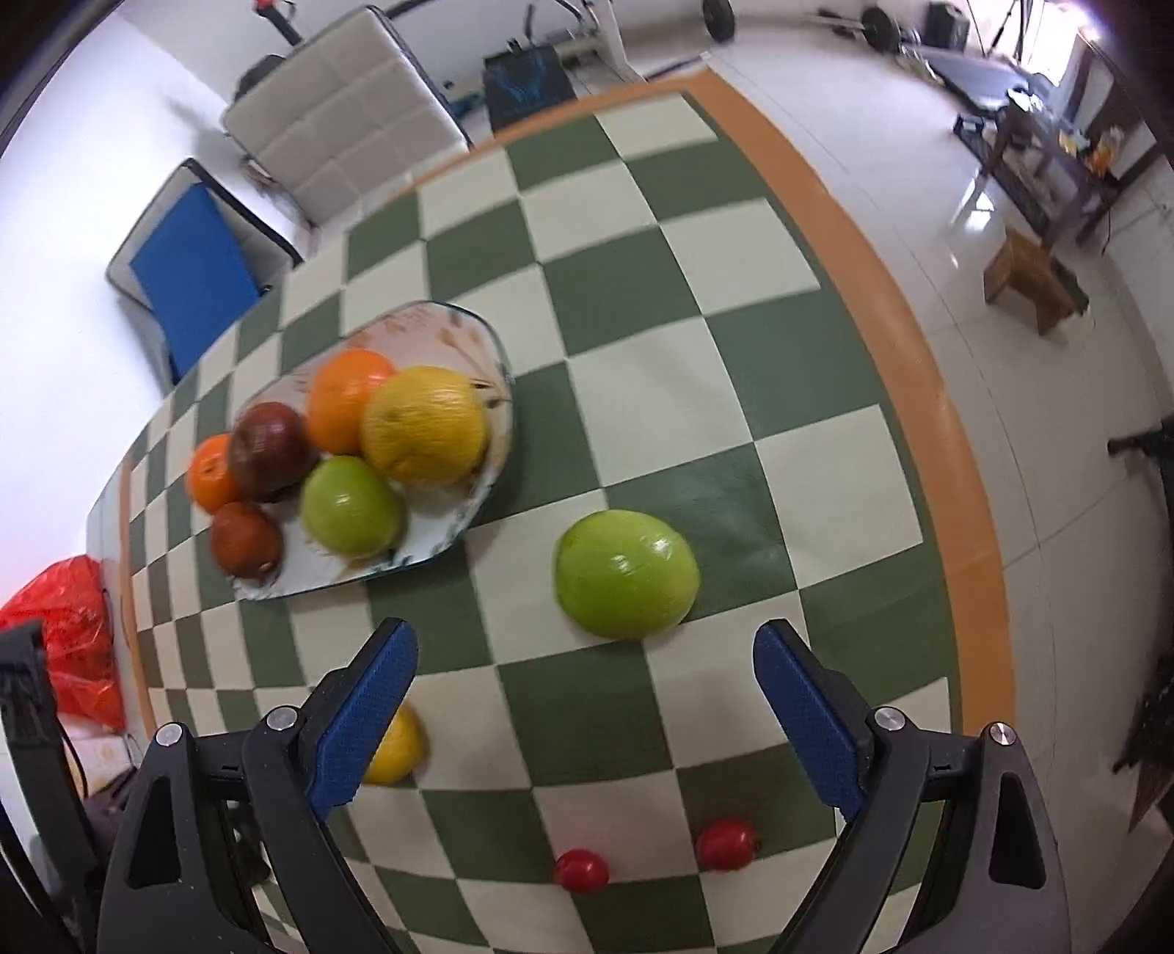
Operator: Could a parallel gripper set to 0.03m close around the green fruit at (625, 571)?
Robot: no
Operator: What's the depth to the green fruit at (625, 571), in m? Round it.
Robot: 0.17m
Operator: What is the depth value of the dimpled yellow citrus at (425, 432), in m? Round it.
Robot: 0.19m
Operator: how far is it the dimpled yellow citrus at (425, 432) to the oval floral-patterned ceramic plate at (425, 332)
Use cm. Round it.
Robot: 10cm
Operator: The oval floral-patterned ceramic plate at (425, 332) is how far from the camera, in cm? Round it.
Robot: 25cm
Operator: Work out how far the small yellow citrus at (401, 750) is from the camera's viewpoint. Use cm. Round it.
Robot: 20cm
